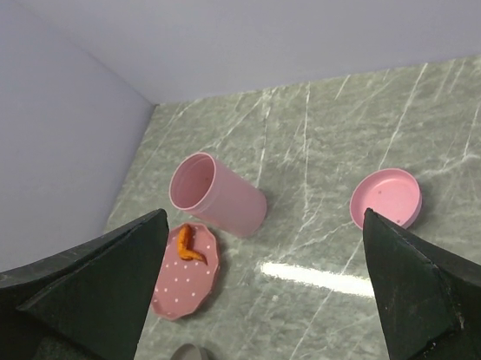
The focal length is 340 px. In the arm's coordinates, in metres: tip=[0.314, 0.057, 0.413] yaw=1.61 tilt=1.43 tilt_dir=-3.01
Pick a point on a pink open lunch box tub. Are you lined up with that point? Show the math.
Pink open lunch box tub: pixel (219, 194)
Spot straight below the gripper: (428, 322)
Error right in the picture ≈ -0.262 m
Error up in the picture ≈ 0.193 m
Picture right, in the arm's axes = (cos(yaw), sin(yaw)) = (cos(1.61), sin(1.61)) = (-0.039, 0.999)
Picture up, in the arm's axes = (-sin(yaw), cos(yaw)) = (-0.999, -0.039)
Move = error right × picture right + error up × picture up = -0.262 × (-0.039, 0.999) + 0.193 × (-0.999, -0.039) = (-0.183, -0.269) m
Goal = tip + move = (0.314, 0.057) + (-0.183, -0.269) = (0.131, -0.212) m
Length of the move = √((-0.183)² + (-0.269)²) = 0.325 m
Lined up (within 0.02 m)? 0.325 ≥ 0.02, so no
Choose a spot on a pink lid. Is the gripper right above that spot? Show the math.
Pink lid: pixel (386, 198)
Spot straight below the gripper: (428, 322)
Error right in the picture ≈ -0.025 m
Error up in the picture ≈ 0.184 m
Picture right, in the arm's axes = (cos(yaw), sin(yaw)) = (cos(1.61), sin(1.61)) = (-0.039, 0.999)
Picture up, in the arm's axes = (-sin(yaw), cos(yaw)) = (-0.999, -0.039)
Move = error right × picture right + error up × picture up = -0.025 × (-0.039, 0.999) + 0.184 × (-0.999, -0.039) = (-0.183, -0.032) m
Goal = tip + move = (0.314, 0.057) + (-0.183, -0.032) = (0.131, 0.025) m
Length of the move = √((-0.183)² + (-0.032)²) = 0.186 m
Lined up (within 0.02 m)? 0.186 ≥ 0.02, so no
